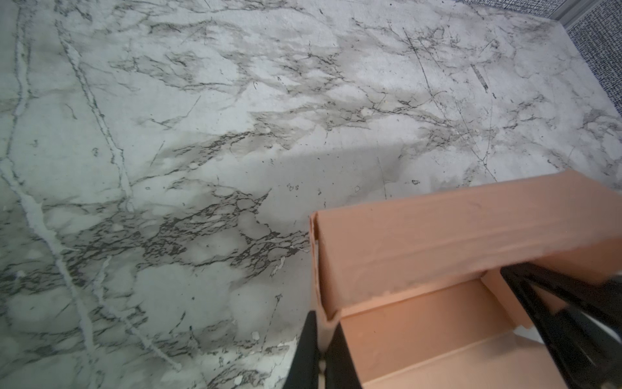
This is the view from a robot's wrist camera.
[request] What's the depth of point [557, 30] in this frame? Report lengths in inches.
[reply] 16.0 in
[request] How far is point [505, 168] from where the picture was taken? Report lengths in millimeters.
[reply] 256 mm
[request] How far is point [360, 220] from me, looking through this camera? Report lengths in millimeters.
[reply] 90 mm
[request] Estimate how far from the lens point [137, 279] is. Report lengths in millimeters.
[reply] 138 mm
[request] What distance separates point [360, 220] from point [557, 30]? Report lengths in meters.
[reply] 0.614 m
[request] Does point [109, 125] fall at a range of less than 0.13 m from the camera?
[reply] nope
